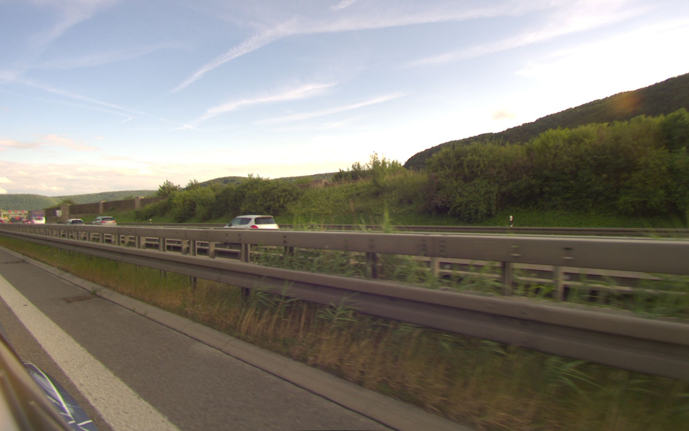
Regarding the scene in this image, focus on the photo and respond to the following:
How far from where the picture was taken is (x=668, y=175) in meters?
17.5

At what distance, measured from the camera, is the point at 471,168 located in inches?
1059

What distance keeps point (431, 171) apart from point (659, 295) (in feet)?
89.6

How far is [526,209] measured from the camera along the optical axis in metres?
23.0

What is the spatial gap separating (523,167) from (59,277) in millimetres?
23765

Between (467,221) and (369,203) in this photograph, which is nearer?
(467,221)

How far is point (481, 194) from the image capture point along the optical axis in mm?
23276

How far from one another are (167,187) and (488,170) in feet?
218

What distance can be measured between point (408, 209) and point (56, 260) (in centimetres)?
2228

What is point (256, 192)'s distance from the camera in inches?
1588

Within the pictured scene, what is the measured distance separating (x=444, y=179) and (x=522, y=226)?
632 centimetres

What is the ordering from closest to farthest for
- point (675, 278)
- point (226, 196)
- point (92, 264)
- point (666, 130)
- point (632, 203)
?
point (675, 278) → point (92, 264) → point (632, 203) → point (666, 130) → point (226, 196)

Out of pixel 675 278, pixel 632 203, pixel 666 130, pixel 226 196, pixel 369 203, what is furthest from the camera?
pixel 226 196

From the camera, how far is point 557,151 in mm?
21717

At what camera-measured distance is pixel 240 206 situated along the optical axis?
4291 cm

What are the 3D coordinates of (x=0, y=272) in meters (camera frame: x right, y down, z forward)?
(-9.98, 1.65, 10.56)

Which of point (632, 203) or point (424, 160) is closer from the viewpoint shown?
point (632, 203)

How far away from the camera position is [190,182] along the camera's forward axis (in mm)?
67531

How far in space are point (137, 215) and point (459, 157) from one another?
203 feet

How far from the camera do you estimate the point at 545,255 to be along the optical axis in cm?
252

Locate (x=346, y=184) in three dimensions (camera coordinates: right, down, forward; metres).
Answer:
(0.80, -3.14, 39.36)

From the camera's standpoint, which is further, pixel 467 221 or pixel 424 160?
pixel 424 160

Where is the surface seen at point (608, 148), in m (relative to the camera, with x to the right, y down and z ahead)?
(14.87, -3.52, 19.76)
